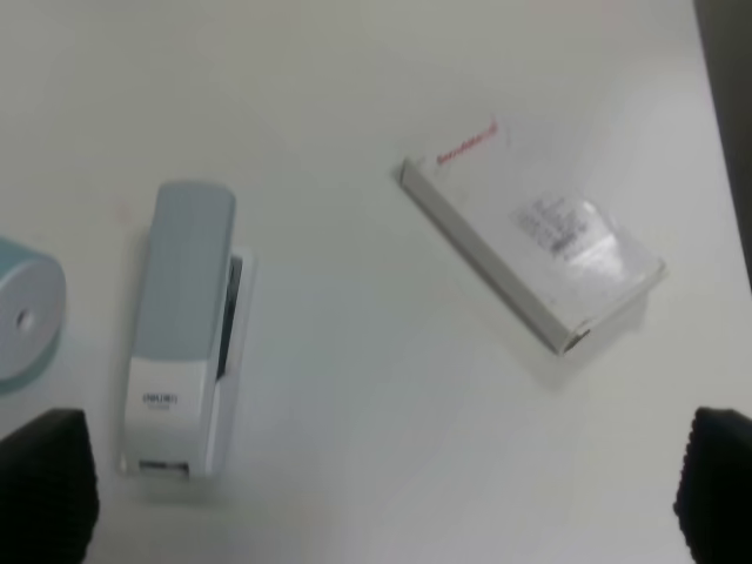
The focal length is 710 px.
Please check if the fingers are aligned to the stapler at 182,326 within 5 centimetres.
no
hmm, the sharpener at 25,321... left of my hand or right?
left
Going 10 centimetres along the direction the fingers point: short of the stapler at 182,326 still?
yes
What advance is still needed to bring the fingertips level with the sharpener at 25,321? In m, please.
around 0.218 metres
